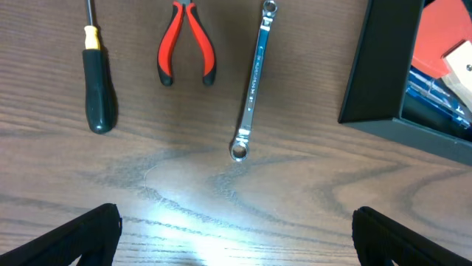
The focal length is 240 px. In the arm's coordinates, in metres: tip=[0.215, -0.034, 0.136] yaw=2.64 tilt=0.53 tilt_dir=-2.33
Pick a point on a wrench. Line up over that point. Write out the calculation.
Wrench: at (240, 143)
Spot straight below the gripper: (214, 175)
Offset right in the picture: about 0.024 m
Offset up in the picture: about 0.031 m
Picture right, in the arm's axes = (cos(yaw), sin(yaw)) = (cos(2.64), sin(2.64)) = (-0.877, 0.481)
Picture up, in the arm's axes = (-sin(yaw), cos(yaw)) = (-0.481, -0.877)
Move = offset right * picture right + offset up * picture up = 0.024 * (-0.877, 0.481) + 0.031 * (-0.481, -0.877) = (-0.036, -0.016) m
New position = tip + move = (0.215, -0.034) + (-0.036, -0.016) = (0.179, -0.050) m
Length of the move = sqrt((-0.036)^2 + (-0.016)^2) = 0.039 m
Already lined up (within 0.02 m)? 0.039 >= 0.02, so no
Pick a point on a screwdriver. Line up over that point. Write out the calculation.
Screwdriver: at (100, 104)
Spot straight below the gripper: (214, 175)
Offset right in the picture: about -0.103 m
Offset up in the picture: about 0.063 m
Picture right, in the arm's axes = (cos(yaw), sin(yaw)) = (cos(2.64), sin(2.64)) = (-0.877, 0.481)
Picture up, in the arm's axes = (-sin(yaw), cos(yaw)) = (-0.481, -0.877)
Move = offset right * picture right + offset up * picture up = -0.103 * (-0.877, 0.481) + 0.063 * (-0.481, -0.877) = (0.060, -0.105) m
New position = tip + move = (0.215, -0.034) + (0.060, -0.105) = (0.275, -0.139) m
Length of the move = sqrt(0.060^2 + (-0.105)^2) = 0.121 m
Already lined up (within 0.02 m)? 0.121 >= 0.02, so no
